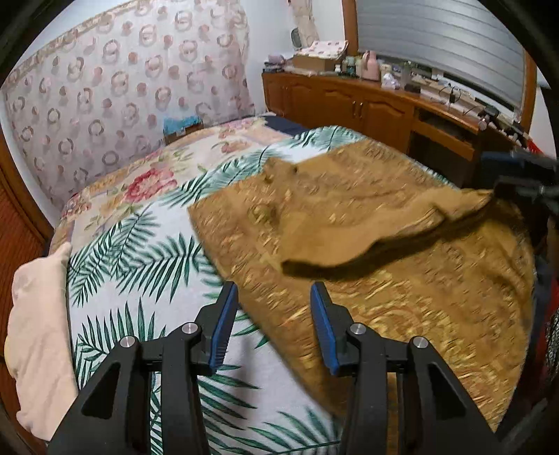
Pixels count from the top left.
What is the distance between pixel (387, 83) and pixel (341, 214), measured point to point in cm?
131.3 centimetres
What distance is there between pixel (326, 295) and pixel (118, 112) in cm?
191.4 centimetres
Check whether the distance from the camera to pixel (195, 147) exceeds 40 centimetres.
yes
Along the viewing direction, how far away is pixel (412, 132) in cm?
89.7 centimetres
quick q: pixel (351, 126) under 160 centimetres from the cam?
yes
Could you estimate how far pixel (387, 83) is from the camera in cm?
92.7 centimetres
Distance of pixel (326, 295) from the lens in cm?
9.6 centimetres
